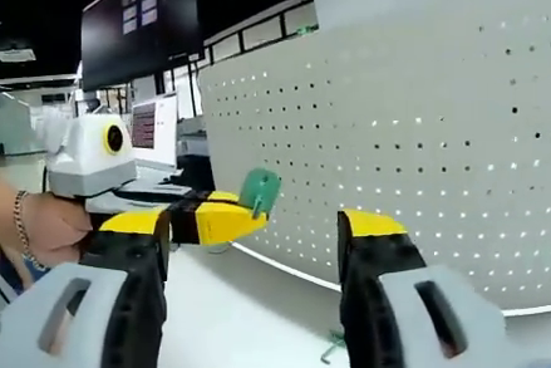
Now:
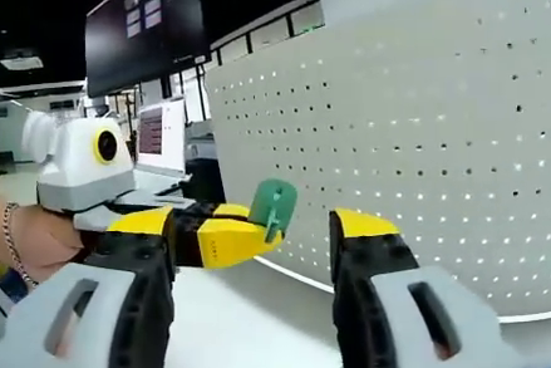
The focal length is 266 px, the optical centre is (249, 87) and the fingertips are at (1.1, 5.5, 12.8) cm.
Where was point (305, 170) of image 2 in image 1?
[292, 164]
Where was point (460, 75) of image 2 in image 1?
[455, 79]
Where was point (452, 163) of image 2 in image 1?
[448, 162]
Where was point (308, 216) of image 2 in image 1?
[294, 209]
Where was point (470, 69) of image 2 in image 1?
[465, 74]
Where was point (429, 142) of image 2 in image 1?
[425, 141]
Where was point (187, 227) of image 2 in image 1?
[186, 209]
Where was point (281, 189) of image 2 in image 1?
[267, 177]
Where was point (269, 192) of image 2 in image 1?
[256, 179]
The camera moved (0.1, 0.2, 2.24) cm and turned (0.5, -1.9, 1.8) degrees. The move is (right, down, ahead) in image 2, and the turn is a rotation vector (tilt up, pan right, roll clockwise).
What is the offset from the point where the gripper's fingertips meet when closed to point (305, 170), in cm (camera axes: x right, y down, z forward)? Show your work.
Same point in image 1: (292, 164)
Lens distortion: small
Without the rotation = (292, 164) rotated by (-0.5, 1.9, -1.8) degrees = (304, 165)
Parallax in y = 165 - 170 = -5 px, too small to triangulate
Depth ≈ 33.2 cm
Right of the camera ≈ 7.4 cm
Down from the camera ≈ 10.8 cm
From the fingertips = (right, down, depth) - fingertips = (7.4, 10.8, 33.2) - (1.1, 5.5, 12.8) = (6.3, 5.3, 20.4) cm
Would closing now pinch that exact spot? no
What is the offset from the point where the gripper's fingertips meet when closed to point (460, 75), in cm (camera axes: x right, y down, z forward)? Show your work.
Same point in image 1: (455, 79)
Lens distortion: too large to triangulate
Depth ≈ 17.8 cm
Right of the camera ≈ 18.4 cm
Down from the camera ≈ -1.0 cm
From the fingertips = (right, down, depth) - fingertips = (18.4, -1.0, 17.8) - (1.1, 5.5, 12.8) = (17.3, -6.5, 5.0) cm
Would closing now pinch that exact spot? no
